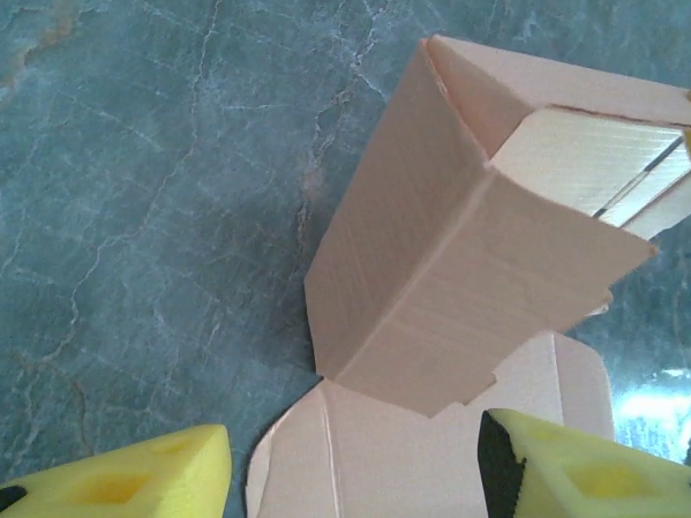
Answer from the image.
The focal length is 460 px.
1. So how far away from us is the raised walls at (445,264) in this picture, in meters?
Around 0.104 m.
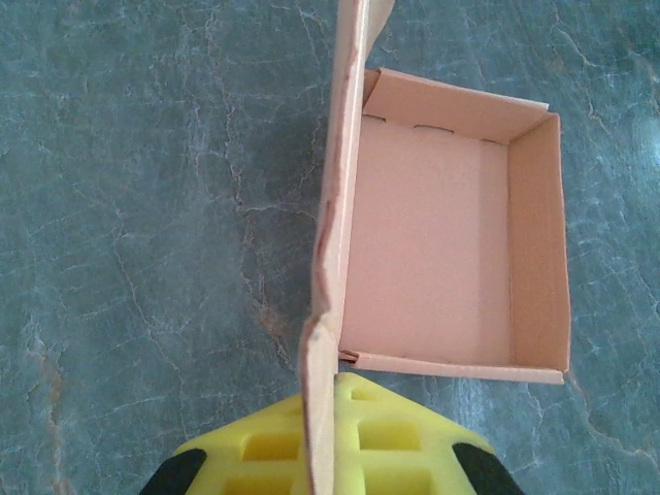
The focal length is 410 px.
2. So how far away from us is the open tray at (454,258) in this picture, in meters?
Around 0.235 m.
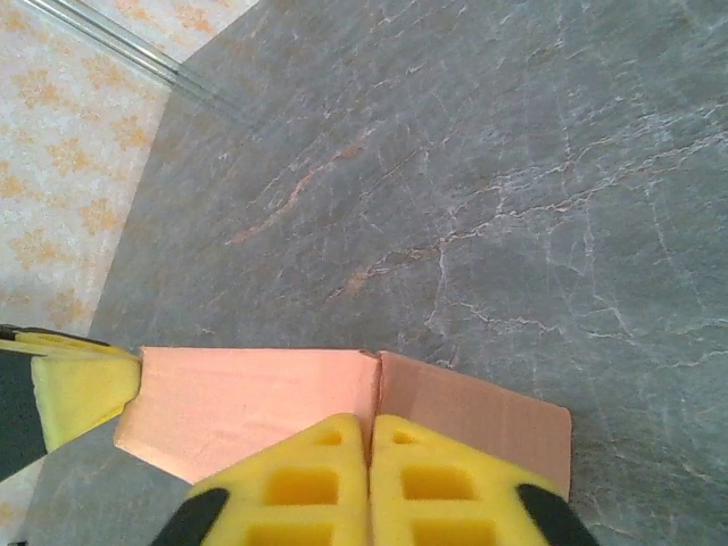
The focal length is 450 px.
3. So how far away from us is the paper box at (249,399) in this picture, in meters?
Around 0.120 m.
